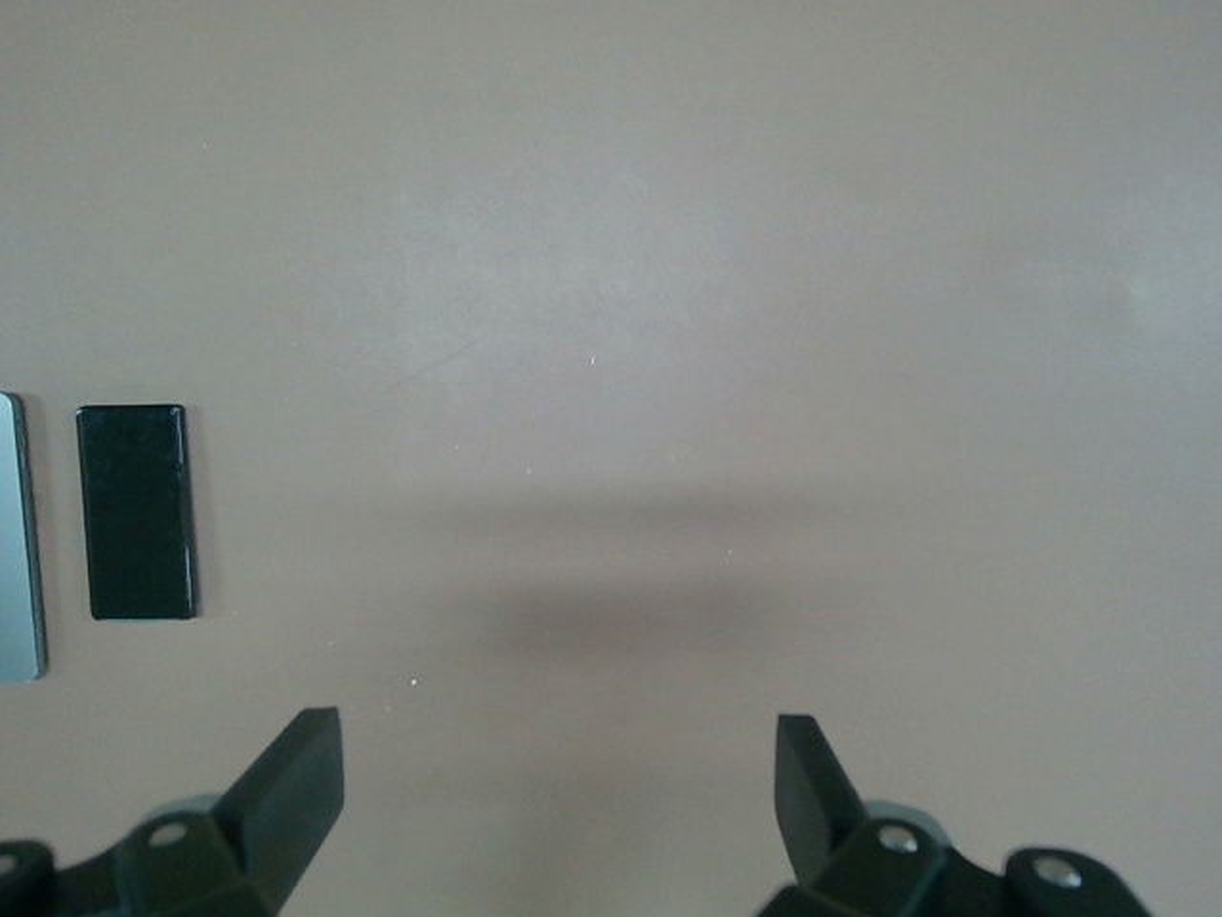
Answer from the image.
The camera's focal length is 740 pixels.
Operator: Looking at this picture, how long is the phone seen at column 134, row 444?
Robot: Best guess, 157 millimetres.
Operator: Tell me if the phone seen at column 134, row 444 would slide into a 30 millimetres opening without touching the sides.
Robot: no
